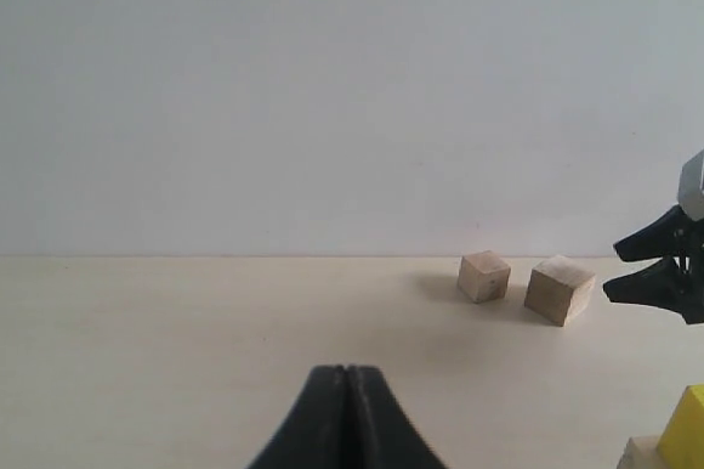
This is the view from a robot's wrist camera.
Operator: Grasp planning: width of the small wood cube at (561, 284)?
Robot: 0.070 m
